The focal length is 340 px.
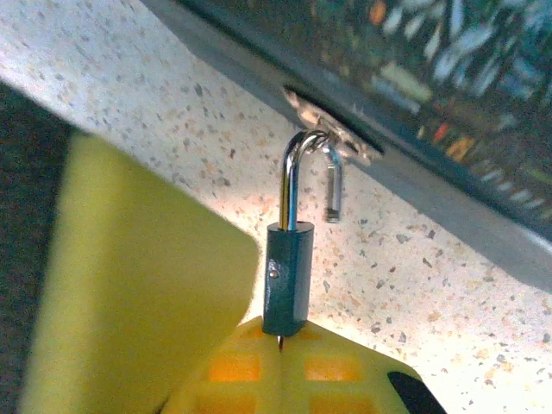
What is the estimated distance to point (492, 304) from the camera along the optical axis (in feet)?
0.38

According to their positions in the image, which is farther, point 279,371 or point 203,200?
point 203,200

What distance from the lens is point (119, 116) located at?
143mm

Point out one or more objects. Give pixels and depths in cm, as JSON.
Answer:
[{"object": "key", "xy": [278, 341], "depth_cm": 7.6}, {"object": "painted box", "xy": [414, 77], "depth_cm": 5.1}, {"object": "silver shackle", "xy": [290, 179], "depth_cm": 7.7}, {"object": "padlock", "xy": [288, 277], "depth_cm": 7.6}]

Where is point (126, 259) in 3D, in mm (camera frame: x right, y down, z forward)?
(-18, 6, 39)

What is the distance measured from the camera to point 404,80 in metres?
0.05

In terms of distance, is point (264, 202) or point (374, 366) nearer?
point (374, 366)

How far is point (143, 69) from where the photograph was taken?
140 mm

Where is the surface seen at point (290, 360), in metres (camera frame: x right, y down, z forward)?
(0.003, 0.030, 0.068)

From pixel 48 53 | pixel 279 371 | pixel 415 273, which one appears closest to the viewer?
pixel 279 371

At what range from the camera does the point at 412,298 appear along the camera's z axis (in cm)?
12.1

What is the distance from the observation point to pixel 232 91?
0.13 meters

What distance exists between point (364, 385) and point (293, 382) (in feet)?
0.04

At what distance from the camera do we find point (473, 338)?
0.12 m

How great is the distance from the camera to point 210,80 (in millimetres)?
135

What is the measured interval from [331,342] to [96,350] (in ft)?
0.17
